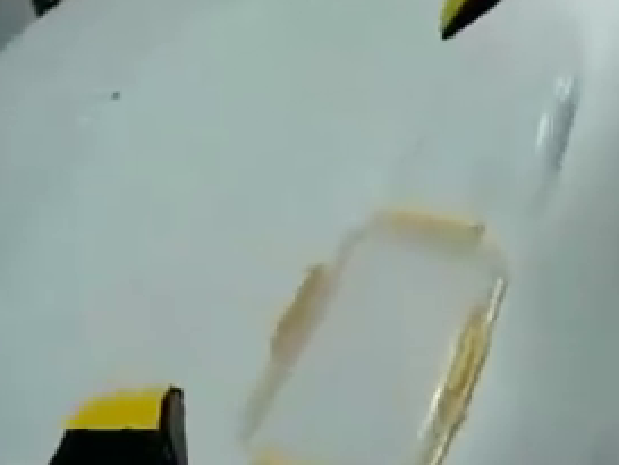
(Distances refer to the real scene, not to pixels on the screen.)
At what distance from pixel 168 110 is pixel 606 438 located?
487 millimetres

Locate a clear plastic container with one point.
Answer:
[372,366]

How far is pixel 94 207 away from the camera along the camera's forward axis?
426 millimetres

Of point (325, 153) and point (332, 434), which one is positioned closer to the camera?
point (332, 434)

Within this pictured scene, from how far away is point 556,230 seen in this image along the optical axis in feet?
0.948

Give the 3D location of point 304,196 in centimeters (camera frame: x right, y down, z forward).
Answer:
(-0.4, -2.7, 36.6)

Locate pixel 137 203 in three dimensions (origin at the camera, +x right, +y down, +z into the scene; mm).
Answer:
(-156, -22, 413)

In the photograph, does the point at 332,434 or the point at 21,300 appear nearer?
the point at 332,434

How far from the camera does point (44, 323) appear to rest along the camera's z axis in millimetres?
355

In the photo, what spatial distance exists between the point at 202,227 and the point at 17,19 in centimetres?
264.6

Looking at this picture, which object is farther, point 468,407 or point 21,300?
point 21,300

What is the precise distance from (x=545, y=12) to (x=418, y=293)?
0.384 metres

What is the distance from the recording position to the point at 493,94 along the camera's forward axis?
387 millimetres

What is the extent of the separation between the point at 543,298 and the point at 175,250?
26.5 cm

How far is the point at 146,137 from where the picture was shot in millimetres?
474

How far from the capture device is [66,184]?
1.515 feet

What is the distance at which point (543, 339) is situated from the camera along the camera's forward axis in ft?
0.817

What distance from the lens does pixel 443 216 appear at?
32.2cm

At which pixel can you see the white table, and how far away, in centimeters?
(134, 189), 42.5 centimeters
